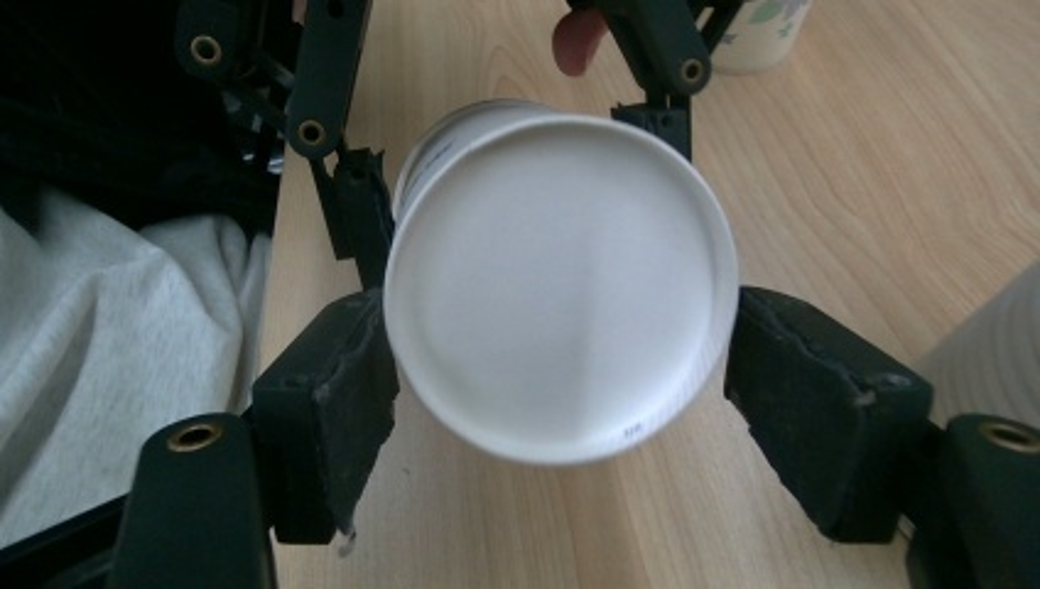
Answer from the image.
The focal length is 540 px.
### How wide must the gripper open to fit around the white paper cup located at [560, 293]? A rough figure will do.
around 54 millimeters

### I'd like the distance from the camera to the white paper cup located at [560, 293]. A rough figure will do.
around 84 millimeters

### Please tell me the depth of the white cloth located at [131, 303] as seen from the camera. A rough figure will do.
around 218 millimeters

